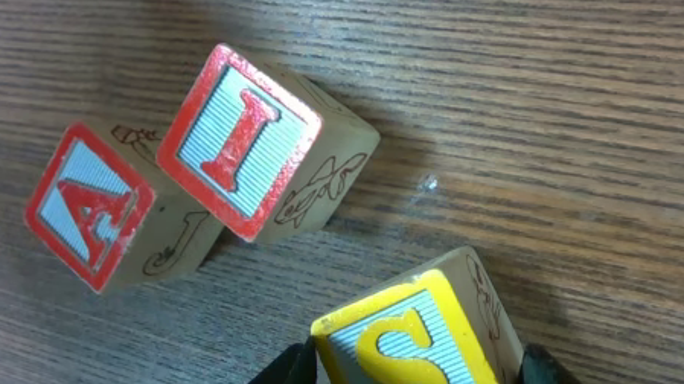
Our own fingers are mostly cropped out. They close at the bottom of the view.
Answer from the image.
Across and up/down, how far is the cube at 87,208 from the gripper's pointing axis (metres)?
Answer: left: 0.073 m; up: 0.022 m
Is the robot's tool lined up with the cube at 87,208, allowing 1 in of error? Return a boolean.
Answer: false
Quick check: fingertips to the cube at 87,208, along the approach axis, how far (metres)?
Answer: 0.025 m
